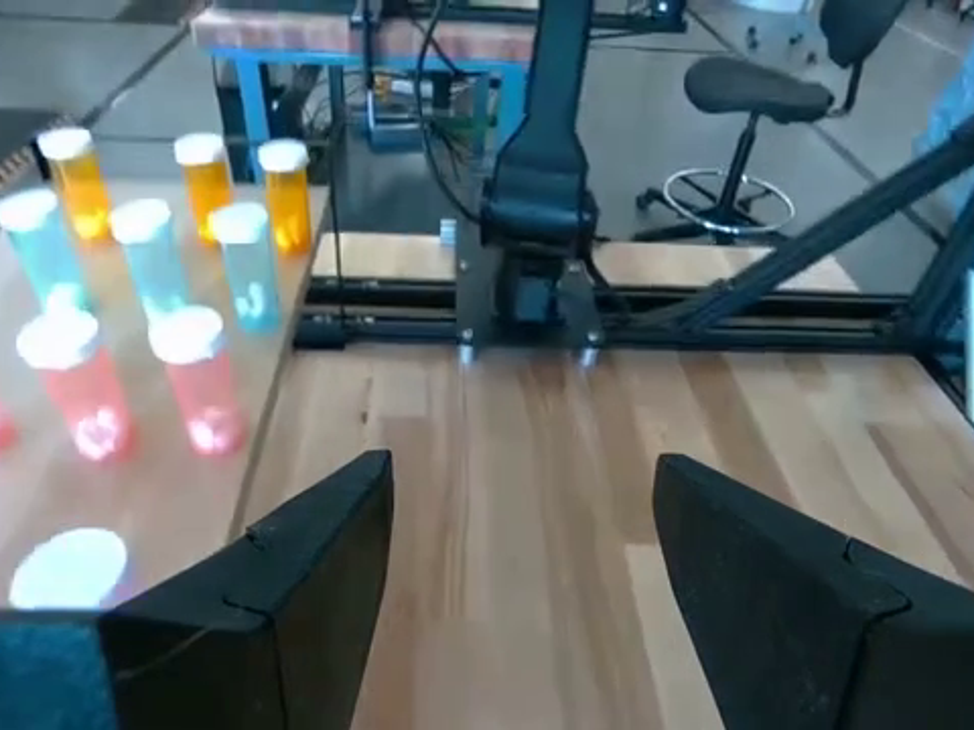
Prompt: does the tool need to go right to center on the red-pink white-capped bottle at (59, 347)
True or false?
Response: false

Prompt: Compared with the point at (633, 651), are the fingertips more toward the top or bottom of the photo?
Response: top

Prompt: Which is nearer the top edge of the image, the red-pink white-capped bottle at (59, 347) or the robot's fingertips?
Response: the red-pink white-capped bottle at (59, 347)

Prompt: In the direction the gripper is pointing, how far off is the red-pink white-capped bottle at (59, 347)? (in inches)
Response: 5.2 inches

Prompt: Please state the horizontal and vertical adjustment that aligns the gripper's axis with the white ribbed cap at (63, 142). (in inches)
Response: 9.9 inches to the left and 2.0 inches up

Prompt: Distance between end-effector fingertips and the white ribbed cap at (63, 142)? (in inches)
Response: 15.6 inches

